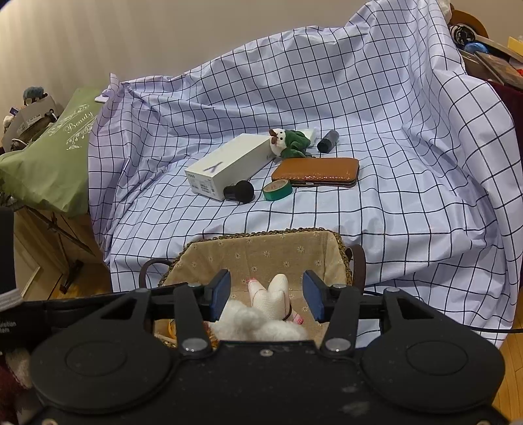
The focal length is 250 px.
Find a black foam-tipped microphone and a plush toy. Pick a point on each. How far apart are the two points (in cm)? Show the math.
Black foam-tipped microphone: pixel (242, 192), depth ≈ 42.1 cm
Plush toy: pixel (287, 144), depth ≈ 47.9 cm
Difference in the image plane ≈ 13.5 cm
Depth difference = 47.9 - 42.1 = 5.8 cm
Total distance = √(difference in the image plane² + depth difference²) = √(13.5² + 5.8²) = 14.7 cm
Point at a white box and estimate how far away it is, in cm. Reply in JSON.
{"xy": [244, 155], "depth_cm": 46.7}
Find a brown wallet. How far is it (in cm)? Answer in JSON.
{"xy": [302, 171], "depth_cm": 43.0}
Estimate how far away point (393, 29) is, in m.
0.42
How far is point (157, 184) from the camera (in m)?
0.55
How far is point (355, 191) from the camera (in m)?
0.36
